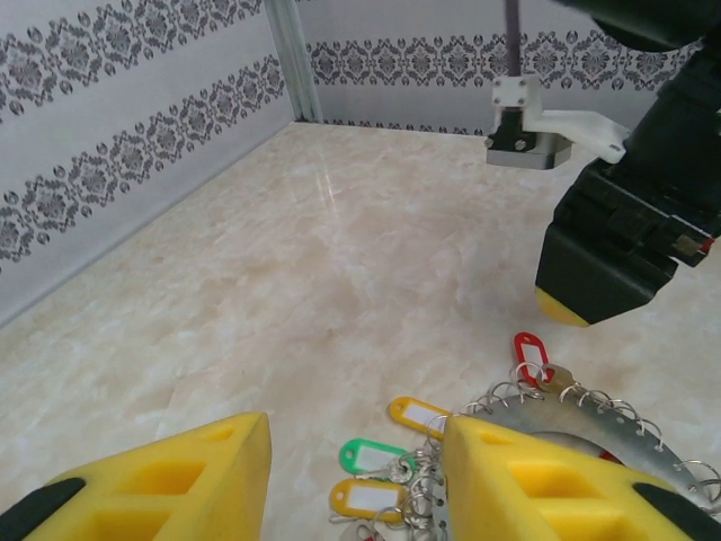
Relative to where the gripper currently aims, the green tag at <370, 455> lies 0.4 inches right and 6.3 inches down.
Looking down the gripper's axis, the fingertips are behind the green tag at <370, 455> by 5.4 inches.
